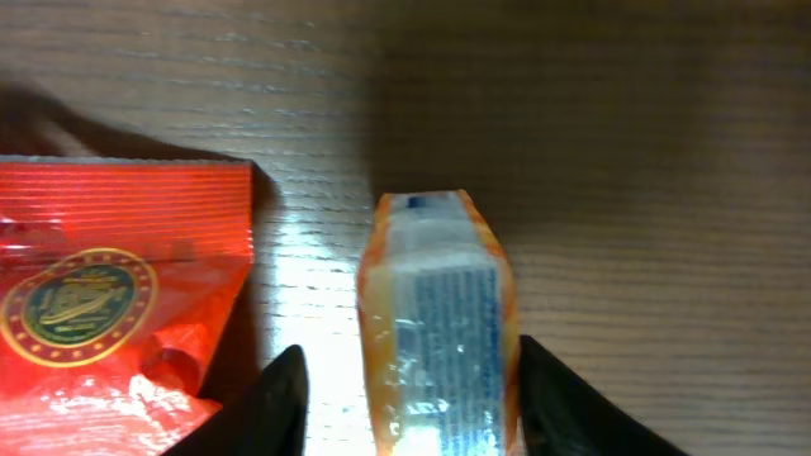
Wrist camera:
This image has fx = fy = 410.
What two moves in the plane perpendicular to the gripper's axis would put the TCP in line with the small orange-edged packet seen at <437, 312>?
Right 0.7 cm, up 2.7 cm
